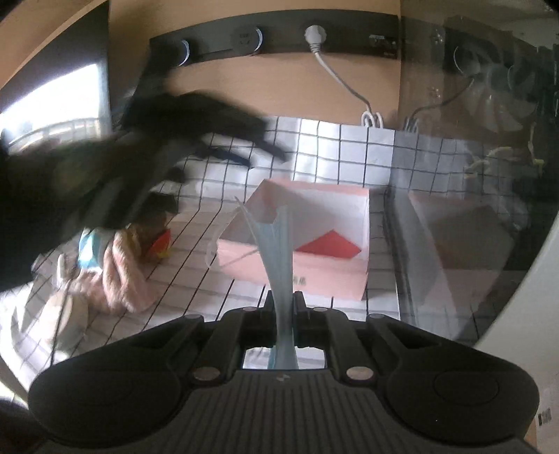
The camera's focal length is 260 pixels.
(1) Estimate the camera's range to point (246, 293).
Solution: 13.7 inches.
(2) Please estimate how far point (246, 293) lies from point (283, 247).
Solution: Looks like 9.1 inches.
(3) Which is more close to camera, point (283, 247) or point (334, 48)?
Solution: Point (283, 247) is closer.
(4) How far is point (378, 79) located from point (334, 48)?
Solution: 3.7 inches or so.
